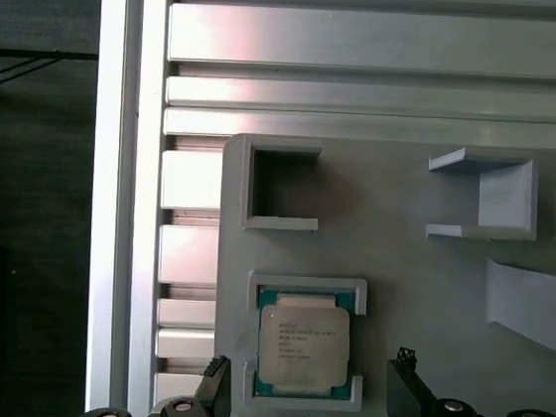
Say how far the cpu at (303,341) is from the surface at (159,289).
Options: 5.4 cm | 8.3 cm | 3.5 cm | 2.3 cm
8.3 cm
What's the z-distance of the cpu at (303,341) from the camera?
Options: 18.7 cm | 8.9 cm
18.7 cm
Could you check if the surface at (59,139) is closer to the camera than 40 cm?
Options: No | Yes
No
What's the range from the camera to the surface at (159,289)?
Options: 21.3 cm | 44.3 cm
21.3 cm
